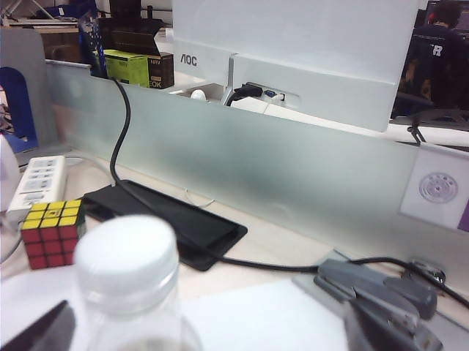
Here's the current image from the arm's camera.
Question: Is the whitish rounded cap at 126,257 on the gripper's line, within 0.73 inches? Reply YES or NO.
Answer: NO.

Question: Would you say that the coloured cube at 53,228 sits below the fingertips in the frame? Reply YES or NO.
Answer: NO.

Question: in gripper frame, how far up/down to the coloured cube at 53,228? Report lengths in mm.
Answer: Down 168 millimeters.

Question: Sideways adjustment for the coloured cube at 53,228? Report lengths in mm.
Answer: Left 205 millimeters.

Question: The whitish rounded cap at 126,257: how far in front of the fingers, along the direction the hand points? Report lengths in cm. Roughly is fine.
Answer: Roughly 4 centimeters.

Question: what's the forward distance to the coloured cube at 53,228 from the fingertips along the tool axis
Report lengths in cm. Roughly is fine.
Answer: Roughly 22 centimeters.

